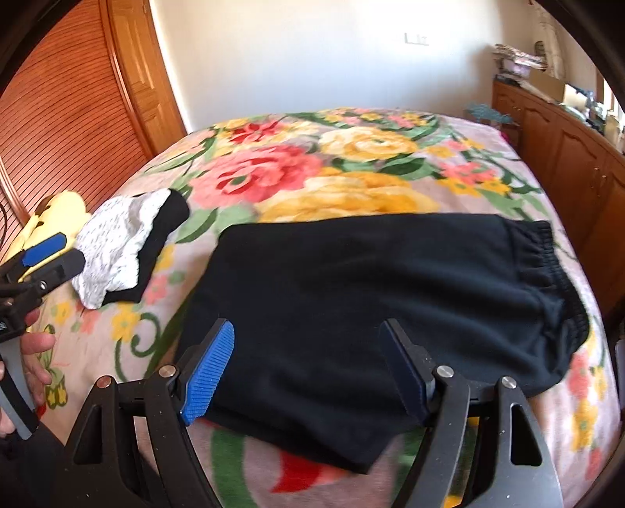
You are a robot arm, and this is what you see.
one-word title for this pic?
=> Bedroom
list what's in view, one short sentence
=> A bed with a floral cover, folded black fabric, a smaller black and white cloth bundle, a yellow plush-looking item, wooden cabinets and gripper jaws.
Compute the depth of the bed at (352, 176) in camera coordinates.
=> 0.501m
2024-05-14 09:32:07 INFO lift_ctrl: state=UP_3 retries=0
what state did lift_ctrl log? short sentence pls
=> The lift_ctrl state was UP_3.
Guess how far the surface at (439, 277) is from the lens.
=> 0.245m
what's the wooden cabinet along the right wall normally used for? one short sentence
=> It's normally used for storing household things.
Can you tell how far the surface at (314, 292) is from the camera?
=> 0.275m
